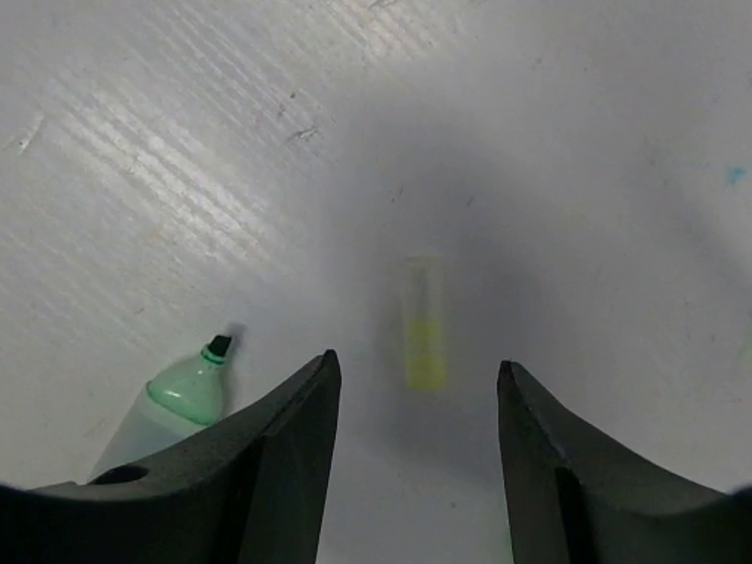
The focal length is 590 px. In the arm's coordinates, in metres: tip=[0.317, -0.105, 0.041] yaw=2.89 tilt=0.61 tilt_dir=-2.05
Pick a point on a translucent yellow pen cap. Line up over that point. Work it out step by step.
Translucent yellow pen cap: pixel (423, 302)
Where the gripper would land: (408, 331)
Error right in the picture: about 0.004 m
Error up in the picture: about 0.009 m
Picture right, in the arm's axes = (cos(yaw), sin(yaw)) = (cos(2.89), sin(2.89)) = (-0.969, 0.249)
Picture up, in the arm's axes = (-sin(yaw), cos(yaw)) = (-0.249, -0.969)
Move = error right * picture right + error up * picture up = 0.004 * (-0.969, 0.249) + 0.009 * (-0.249, -0.969) = (-0.006, -0.008) m
Goal = tip + move = (0.317, -0.105) + (-0.006, -0.008) = (0.311, -0.113) m
Distance to move = sqrt((-0.006)^2 + (-0.008)^2) = 0.010 m
Lined up to begin with (within 0.02 m)? 0.010 < 0.02, so yes
